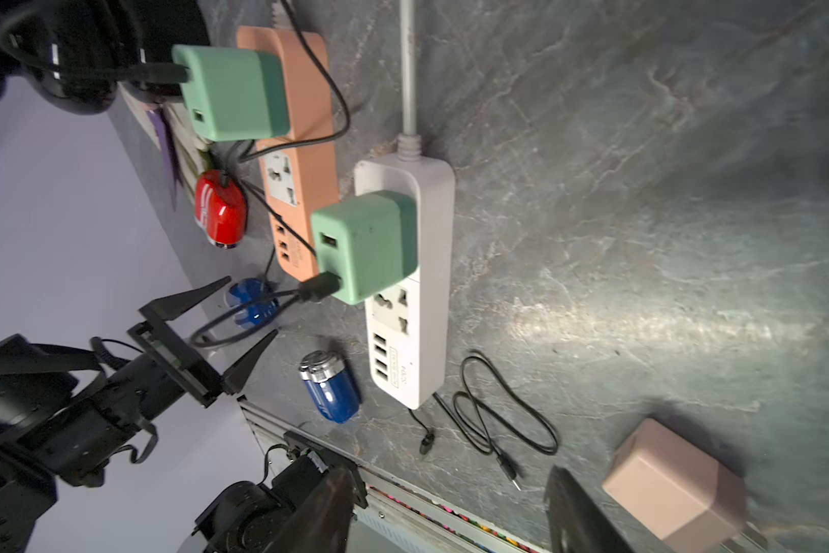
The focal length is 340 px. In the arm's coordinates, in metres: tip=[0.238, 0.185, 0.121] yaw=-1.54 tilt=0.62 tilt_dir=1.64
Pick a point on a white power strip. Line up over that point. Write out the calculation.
White power strip: pixel (407, 312)
Spot straight below the gripper: (577, 312)
Gap right in the image ≈ -0.091 m
Gap up in the image ≈ -0.016 m
Image right, in the arm's axes = (cos(yaw), sin(yaw)) = (cos(-1.54), sin(-1.54)) = (0.031, -1.000)
Image up, in the arm's axes = (-sin(yaw), cos(yaw)) = (1.000, 0.031)
Move = gap right · image right + gap up · image up = -0.091 · (0.031, -1.000) + (-0.016) · (1.000, 0.031) = (-0.019, 0.091) m
New position = tip + move = (0.238, 0.185) + (-0.019, 0.091) = (0.219, 0.276) m
Distance to move = √((-0.019)² + 0.091²) = 0.093 m
Lined up before the move (within 0.02 m)? 0.093 ≥ 0.02, so no
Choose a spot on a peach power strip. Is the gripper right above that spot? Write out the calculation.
Peach power strip: pixel (299, 172)
Spot straight below the gripper: (577, 312)
Gap right in the image ≈ -0.181 m
Gap up in the image ≈ 0.052 m
Image right, in the arm's axes = (cos(yaw), sin(yaw)) = (cos(-1.54), sin(-1.54)) = (0.031, -1.000)
Image up, in the arm's axes = (-sin(yaw), cos(yaw)) = (1.000, 0.031)
Move = gap right · image right + gap up · image up = -0.181 · (0.031, -1.000) + 0.052 · (1.000, 0.031) = (0.046, 0.183) m
New position = tip + move = (0.238, 0.185) + (0.046, 0.183) = (0.284, 0.368) m
Distance to move = √(0.046² + 0.183²) = 0.189 m
Lined up (within 0.02 m)? 0.189 ≥ 0.02, so no
